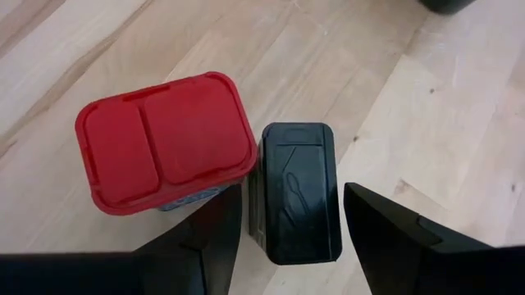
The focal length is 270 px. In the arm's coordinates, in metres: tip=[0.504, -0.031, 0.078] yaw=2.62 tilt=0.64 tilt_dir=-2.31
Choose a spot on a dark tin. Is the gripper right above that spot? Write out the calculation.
Dark tin: at (295, 190)
Going straight down, the gripper lands at: (289, 194)
Error right in the image ≈ 0.002 m
Error up in the image ≈ 0.001 m
Image right, in the arm's axes = (cos(yaw), sin(yaw)) = (cos(2.62), sin(2.62)) = (-0.867, 0.498)
Image up, in the arm's axes = (-sin(yaw), cos(yaw)) = (-0.498, -0.867)
Move = error right × image right + error up × image up = 0.002 × (-0.867, 0.498) + 0.001 × (-0.498, -0.867) = (-0.002, 0.000) m
Goal = tip + move = (0.504, -0.031) + (-0.002, 0.000) = (0.502, -0.031) m
Length of the move = √((-0.002)² + 0.000²) = 0.002 m
Lined up (within 0.02 m)? 0.002 < 0.02, so yes
